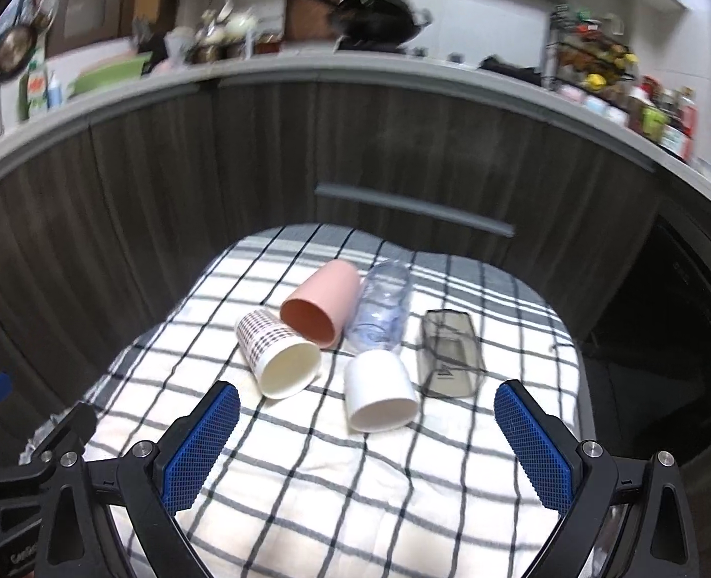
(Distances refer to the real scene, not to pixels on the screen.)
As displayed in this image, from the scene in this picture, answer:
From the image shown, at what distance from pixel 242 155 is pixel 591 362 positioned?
4.371ft

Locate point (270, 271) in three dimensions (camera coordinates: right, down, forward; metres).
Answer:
(-0.134, -0.027, 0.474)

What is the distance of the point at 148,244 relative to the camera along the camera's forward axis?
74.7 cm

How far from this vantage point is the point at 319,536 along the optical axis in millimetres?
202

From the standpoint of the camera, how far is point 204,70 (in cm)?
67.1

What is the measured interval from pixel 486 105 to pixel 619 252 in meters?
0.582

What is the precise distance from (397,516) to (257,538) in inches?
5.03

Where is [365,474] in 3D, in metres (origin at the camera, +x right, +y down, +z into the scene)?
(0.008, 0.173, 0.252)

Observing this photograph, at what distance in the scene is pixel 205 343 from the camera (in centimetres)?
35.7

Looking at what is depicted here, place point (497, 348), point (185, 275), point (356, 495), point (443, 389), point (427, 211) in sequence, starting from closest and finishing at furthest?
point (356, 495)
point (443, 389)
point (497, 348)
point (427, 211)
point (185, 275)

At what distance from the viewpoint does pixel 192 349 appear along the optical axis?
34.6cm

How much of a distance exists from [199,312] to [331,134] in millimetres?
609

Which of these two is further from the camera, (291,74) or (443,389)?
(291,74)

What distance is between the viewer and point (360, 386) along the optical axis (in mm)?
268

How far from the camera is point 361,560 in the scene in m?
0.186

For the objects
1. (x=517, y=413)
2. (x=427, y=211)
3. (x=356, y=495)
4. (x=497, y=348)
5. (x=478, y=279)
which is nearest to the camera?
(x=517, y=413)

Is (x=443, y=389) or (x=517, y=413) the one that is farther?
(x=443, y=389)

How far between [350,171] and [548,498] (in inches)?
34.05

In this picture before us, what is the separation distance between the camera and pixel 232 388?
0.104 metres

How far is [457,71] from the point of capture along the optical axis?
550mm

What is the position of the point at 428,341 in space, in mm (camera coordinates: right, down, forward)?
(85, 60, 349)

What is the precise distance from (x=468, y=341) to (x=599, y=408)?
0.730 m

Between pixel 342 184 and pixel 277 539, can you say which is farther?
pixel 342 184
